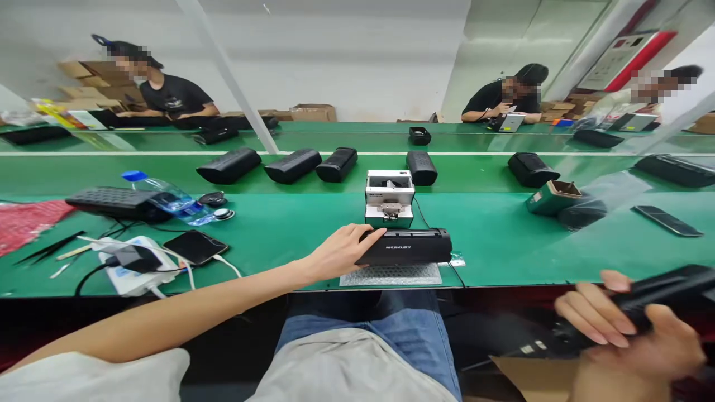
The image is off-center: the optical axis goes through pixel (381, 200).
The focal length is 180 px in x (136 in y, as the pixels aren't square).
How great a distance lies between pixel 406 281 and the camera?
38.9 cm

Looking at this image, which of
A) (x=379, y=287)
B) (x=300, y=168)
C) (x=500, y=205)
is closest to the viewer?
(x=379, y=287)

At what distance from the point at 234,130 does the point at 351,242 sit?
147.7 centimetres

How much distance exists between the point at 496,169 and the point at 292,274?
991 mm

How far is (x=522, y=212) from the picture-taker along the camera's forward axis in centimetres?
60.2

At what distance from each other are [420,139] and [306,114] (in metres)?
2.481

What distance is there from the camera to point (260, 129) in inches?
31.69

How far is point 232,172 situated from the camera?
684 mm

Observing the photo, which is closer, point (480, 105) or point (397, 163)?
point (397, 163)

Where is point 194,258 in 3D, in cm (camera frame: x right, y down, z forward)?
(-45.2, 18.5, 42.4)

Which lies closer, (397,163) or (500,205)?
(500,205)

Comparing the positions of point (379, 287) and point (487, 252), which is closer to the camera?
point (379, 287)

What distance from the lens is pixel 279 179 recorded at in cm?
65.7

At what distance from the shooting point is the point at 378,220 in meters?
0.475

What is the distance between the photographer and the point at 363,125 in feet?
4.346

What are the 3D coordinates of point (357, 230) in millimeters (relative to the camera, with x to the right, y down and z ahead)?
(-48, 79, 352)

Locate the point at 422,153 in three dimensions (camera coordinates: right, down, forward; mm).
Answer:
(172, -261, 738)

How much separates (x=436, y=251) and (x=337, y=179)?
49.4 cm

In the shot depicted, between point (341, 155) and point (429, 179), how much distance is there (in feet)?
1.222

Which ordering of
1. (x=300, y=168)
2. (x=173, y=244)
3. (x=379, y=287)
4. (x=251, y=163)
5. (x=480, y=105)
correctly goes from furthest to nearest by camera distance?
(x=480, y=105) → (x=251, y=163) → (x=300, y=168) → (x=173, y=244) → (x=379, y=287)

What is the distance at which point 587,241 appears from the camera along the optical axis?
503 mm

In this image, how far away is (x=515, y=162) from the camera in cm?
79.2

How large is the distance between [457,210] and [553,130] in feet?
6.222
